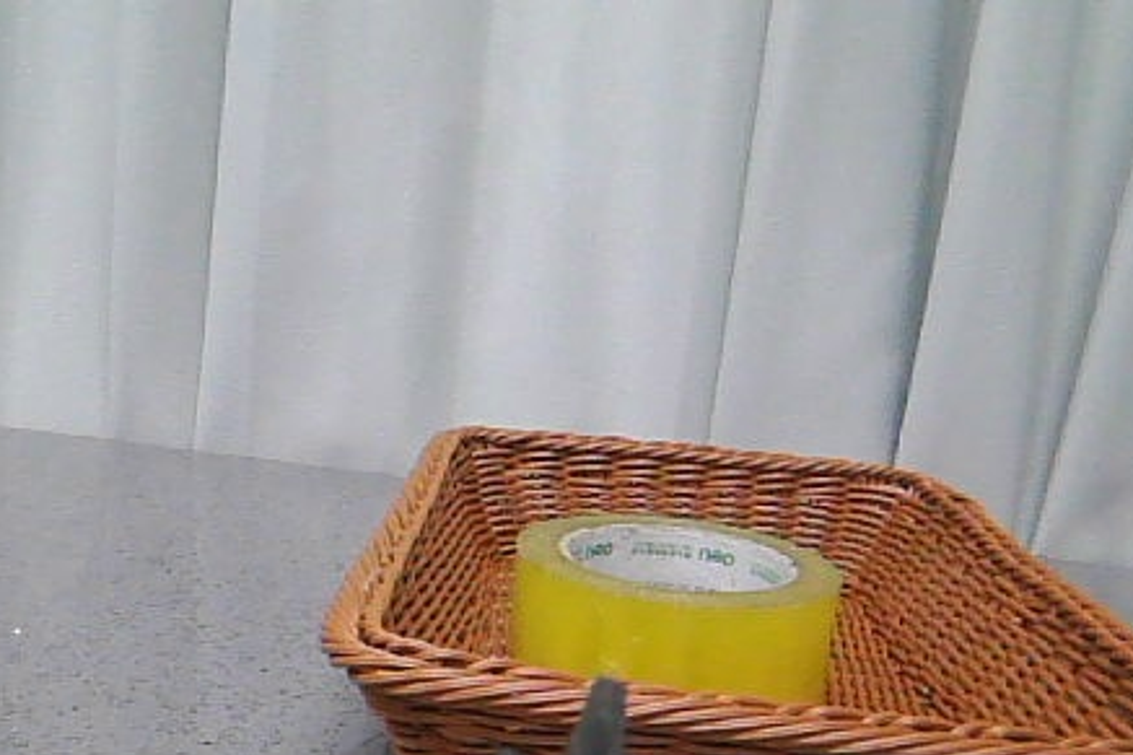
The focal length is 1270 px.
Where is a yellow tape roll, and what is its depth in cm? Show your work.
Pixel: (683, 603)
Edge pixels: (516, 579), (831, 625)
Size in pixels = √((831 - 516)² + (625 - 579)²) = 318 px
Real size ≈ 10.3 cm
Depth = focal length × real size / size in pixels = 1270 × 10.3 / 318 = 41.1 cm
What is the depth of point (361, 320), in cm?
77.5
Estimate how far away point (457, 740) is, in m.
0.31
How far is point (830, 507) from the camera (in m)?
0.62
